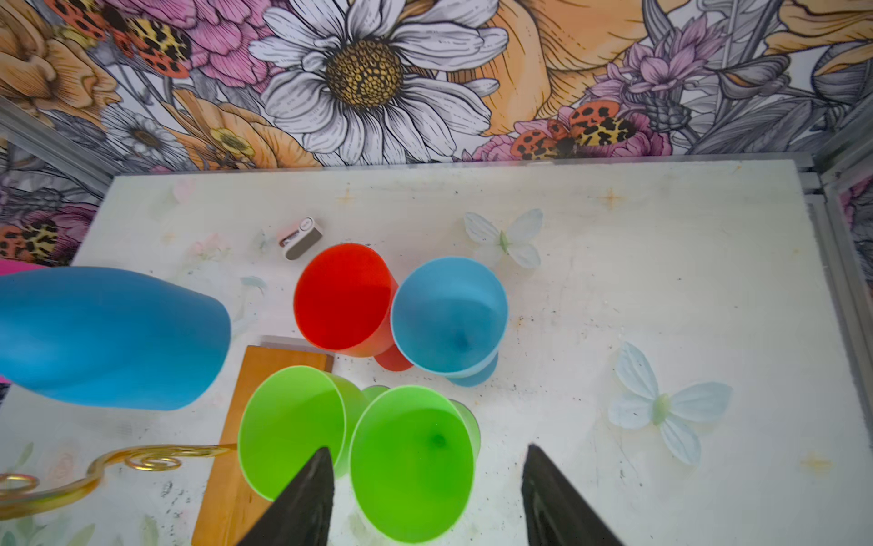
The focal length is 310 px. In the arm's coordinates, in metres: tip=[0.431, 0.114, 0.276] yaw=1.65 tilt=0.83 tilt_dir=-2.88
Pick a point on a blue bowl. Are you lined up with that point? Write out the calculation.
Blue bowl: pixel (459, 292)
Going straight down, the gripper lands at: (471, 422)
Error right in the image ≈ 0.000 m
Error up in the image ≈ 0.107 m
Image right, in the arm's axes = (cos(yaw), sin(yaw)) = (cos(1.65), sin(1.65)) = (-0.079, 0.997)
Image up, in the arm's axes = (-sin(yaw), cos(yaw)) = (-0.997, -0.079)
Move = error right × image right + error up × image up = 0.000 × (-0.079, 0.997) + 0.107 × (-0.997, -0.079) = (-0.107, -0.008) m
New position = tip + move = (0.431, 0.114) + (-0.107, -0.008) = (0.324, 0.106) m
Distance to move = √((-0.107)² + (-0.008)²) = 0.107 m
Lined up (within 0.02 m)? 0.107 ≥ 0.02, so no
